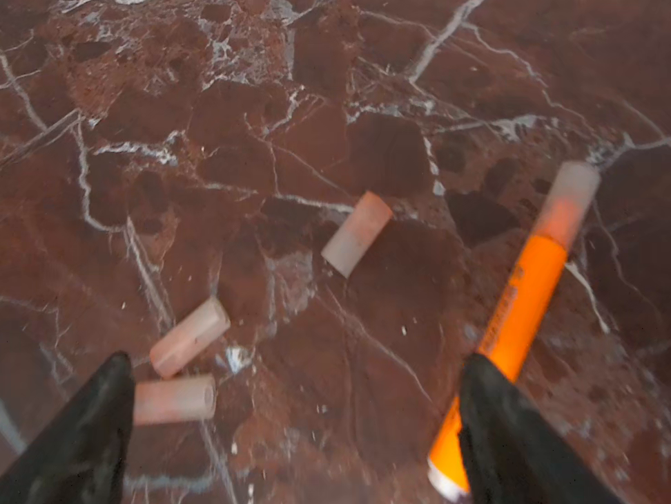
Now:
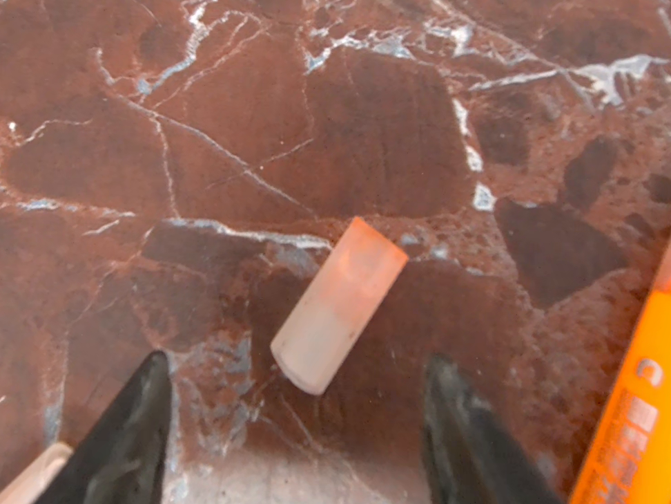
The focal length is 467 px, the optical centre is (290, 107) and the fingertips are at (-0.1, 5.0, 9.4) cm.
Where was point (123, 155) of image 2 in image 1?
[254, 163]
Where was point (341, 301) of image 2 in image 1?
[356, 229]
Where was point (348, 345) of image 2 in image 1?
[361, 253]
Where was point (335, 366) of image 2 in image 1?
[352, 263]
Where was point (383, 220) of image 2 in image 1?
[383, 197]
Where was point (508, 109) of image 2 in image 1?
[453, 142]
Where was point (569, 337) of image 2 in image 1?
[485, 263]
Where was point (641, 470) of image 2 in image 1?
[509, 320]
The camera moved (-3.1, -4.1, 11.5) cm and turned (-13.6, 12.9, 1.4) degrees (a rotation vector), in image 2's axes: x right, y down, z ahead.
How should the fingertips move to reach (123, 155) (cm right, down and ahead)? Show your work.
Same point in image 1: (254, 163)
Lens distortion: small
Corrected for the turn = (254, 163) rotated by (13.6, -12.9, -1.4) degrees = (144, 53)
Shift in y = 53 - 155 = -102 px
Pixels from centre = 53 - 107 = -54 px
Depth = (focal length × move down - pixels from centre × move ahead) / shift = (467 × (-4.1) - (-54) × 11.5) / (-102) = (-1914.7 - (-621)) / (-102) = -1293.7 / (-102) = 12.7 cm
Right of the camera = (x - centre x) × depth / focal length = (123 - 290) × 12.7 / 467 = -4.5 cm
Down from the camera = (y - centre y) × depth / focal length = (155 - 107) × 12.7 / 467 = 1.3 cm
Offset = (right, down, depth) - fingertips = (-4.5, 1.3, 12.7) - (-0.1, 5.0, 9.4) = (-4.4, -3.7, 3.3) cm
If I closed now, would that point be between the fingertips? no
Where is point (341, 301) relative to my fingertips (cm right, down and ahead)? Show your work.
Same point in image 1: (356, 229)
Lens distortion: small
Corrected for the turn = (356, 229) rotated by (13.6, -12.9, -1.4) degrees = (251, 114)
Shift in y = 114 - 301 = -187 px
Pixels from centre = 114 - 107 = 7 px
Depth = (focal length × move down - pixels from centre × move ahead) / shift = (467 × (-4.1) - 7 × 11.5) / (-187) = (-1914.7 - 80.5) / (-187) = -1995.2 / (-187) = 10.7 cm
Right of the camera ≈ 1.1 cm
Down from the camera ≈ 4.1 cm
Offset = (right, down, depth) - fingertips = (1.1, 4.1, 10.7) - (-0.1, 5.0, 9.4) = (1.2, -0.9, 1.3) cm
If I closed now, would that point be between the fingertips? maybe
